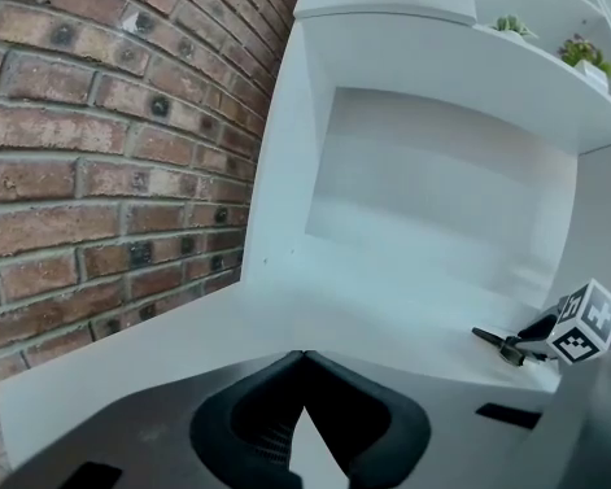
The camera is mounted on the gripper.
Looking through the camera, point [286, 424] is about 8 cm away.
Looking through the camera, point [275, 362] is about 9 cm away.
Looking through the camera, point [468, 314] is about 39 cm away.
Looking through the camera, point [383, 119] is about 51 cm away.
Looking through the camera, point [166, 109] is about 23 cm away.
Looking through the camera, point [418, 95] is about 39 cm away.
